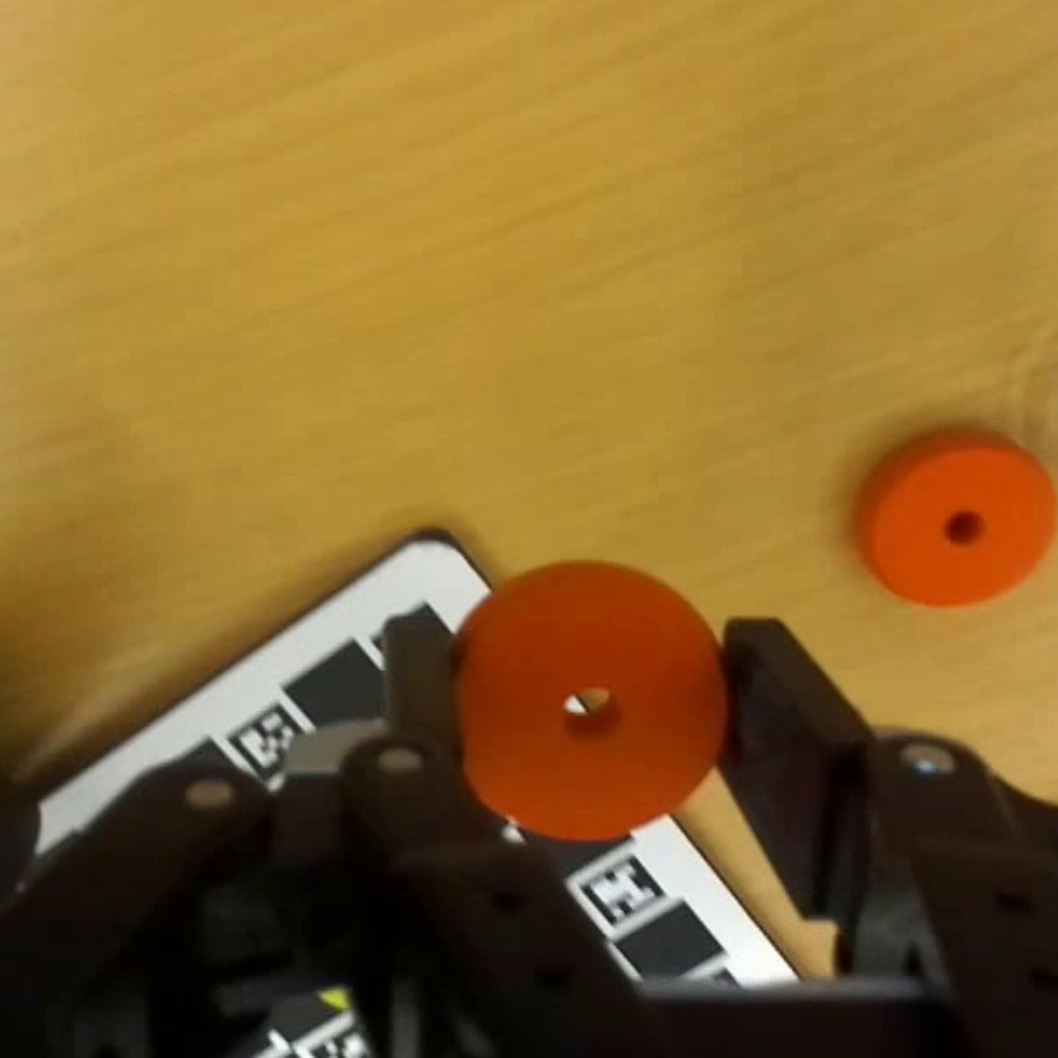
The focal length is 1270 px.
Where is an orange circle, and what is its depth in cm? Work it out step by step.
Position in the image: (544, 633)
Edge pixels: (574, 559), (609, 840)
Size in pixels = √((609 - 574)² + (840 - 559)²) = 283 px
True size ≈ 3.7 cm
Distance from the camera = focal length × true size / size in pixels = 1270 × 3.7 / 283 = 16.6 cm
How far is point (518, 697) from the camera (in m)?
0.166
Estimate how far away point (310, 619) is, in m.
0.272
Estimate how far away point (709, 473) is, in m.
0.262
